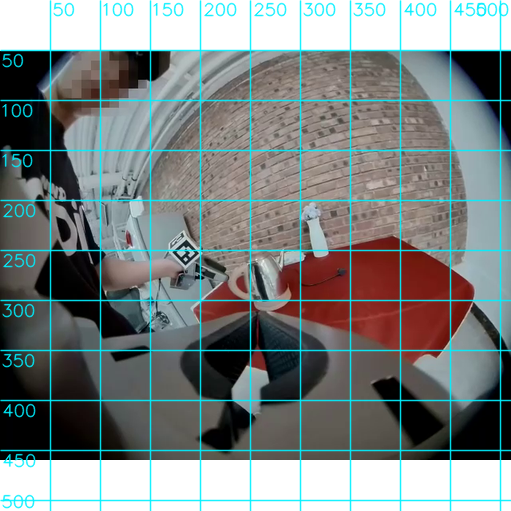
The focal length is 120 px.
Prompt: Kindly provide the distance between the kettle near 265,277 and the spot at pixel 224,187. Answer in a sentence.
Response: A straight line from the kettle near 265,277 to the spot at pixel 224,187 would be 90.5 cm long.

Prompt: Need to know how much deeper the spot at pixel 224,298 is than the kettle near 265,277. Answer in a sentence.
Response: The depth gap between the kettle near 265,277 and the farther spot at pixel 224,298 is 19.3 cm.

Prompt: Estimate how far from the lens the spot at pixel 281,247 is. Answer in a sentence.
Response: The estimated depth of the spot at pixel 281,247 from the camera is 92.1 cm.

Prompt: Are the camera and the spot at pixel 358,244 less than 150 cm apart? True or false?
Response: True

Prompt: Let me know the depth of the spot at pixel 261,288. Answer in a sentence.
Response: The spot at pixel 261,288 is at a depth of 42.4 cm.

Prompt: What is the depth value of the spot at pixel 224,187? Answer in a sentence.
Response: From the lens, the spot at pixel 224,187 is about 96.1 cm away.

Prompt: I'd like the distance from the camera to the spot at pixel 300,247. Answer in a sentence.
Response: The distance from the camera to the spot at pixel 300,247 is 85.9 cm.

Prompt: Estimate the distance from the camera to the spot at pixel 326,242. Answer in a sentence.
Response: The spot at pixel 326,242 sits 76.3 cm from the camera.

